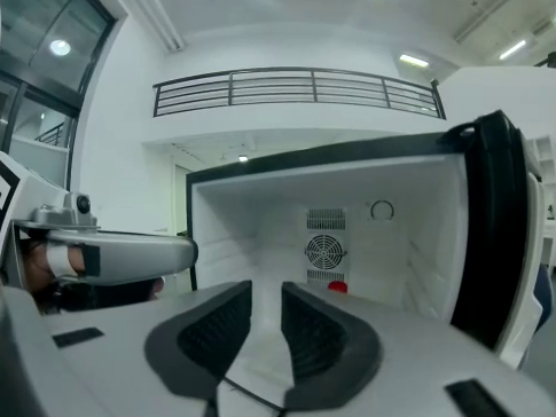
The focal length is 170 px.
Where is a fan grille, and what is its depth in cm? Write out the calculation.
Location: (326, 253)
Endpoints: (311, 239), (337, 265)
Size in pixels = √((337 - 311)² + (265 - 239)²) = 37 px
Real size ≈ 8.2 cm
Distance = focal length · real size / size in pixels = 170 · 8.2 / 37 = 37.7 cm
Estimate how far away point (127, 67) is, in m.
2.017
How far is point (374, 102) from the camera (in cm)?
279.4
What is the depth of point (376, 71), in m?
2.851
